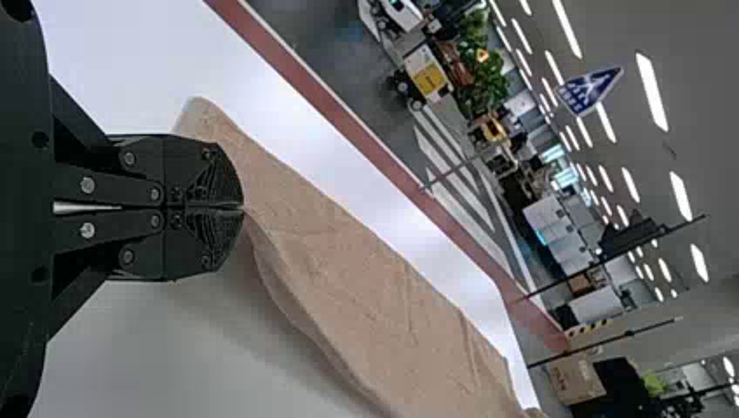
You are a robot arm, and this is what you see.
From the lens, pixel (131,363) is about 10.4 inches away.
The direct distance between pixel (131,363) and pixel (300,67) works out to 120.1 inches.
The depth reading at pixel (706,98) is 146.9 inches.
